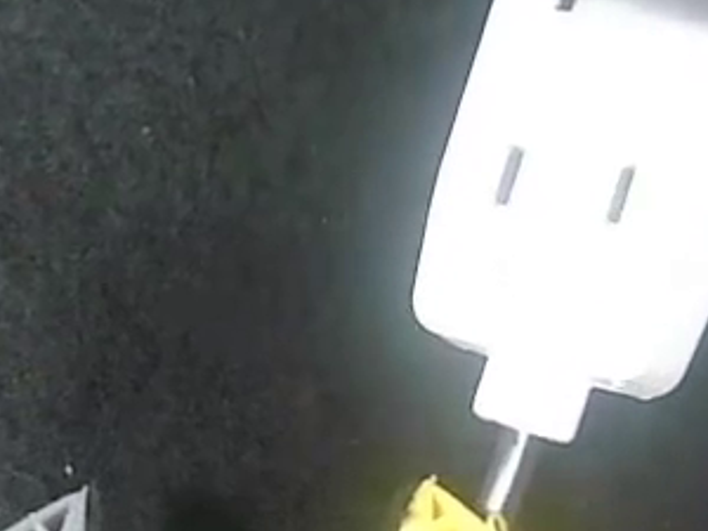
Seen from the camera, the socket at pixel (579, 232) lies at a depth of 12 centimeters.
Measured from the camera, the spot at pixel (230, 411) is 13 centimeters away.
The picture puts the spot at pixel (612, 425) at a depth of 14 centimeters.
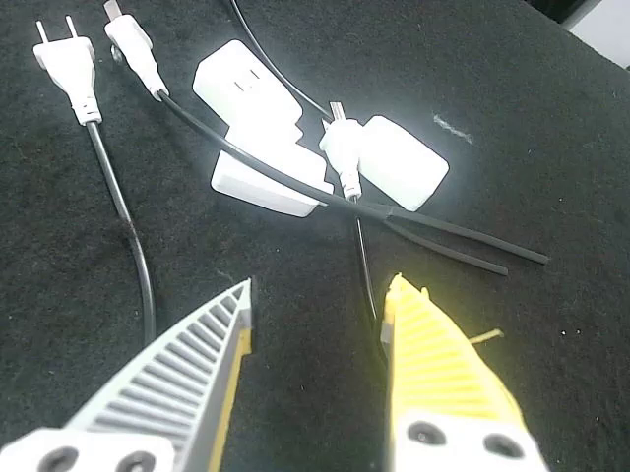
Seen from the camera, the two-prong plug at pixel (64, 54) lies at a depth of 20 centimeters.
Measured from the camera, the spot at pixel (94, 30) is 22 centimeters away.
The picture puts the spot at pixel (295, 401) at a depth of 18 centimeters.
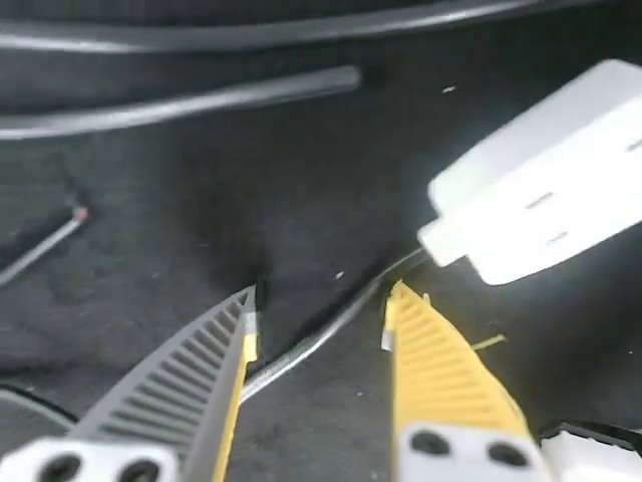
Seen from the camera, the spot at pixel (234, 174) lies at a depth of 12 centimeters.
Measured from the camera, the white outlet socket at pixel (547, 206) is 10 centimeters away.
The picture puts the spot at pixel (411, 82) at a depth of 11 centimeters.
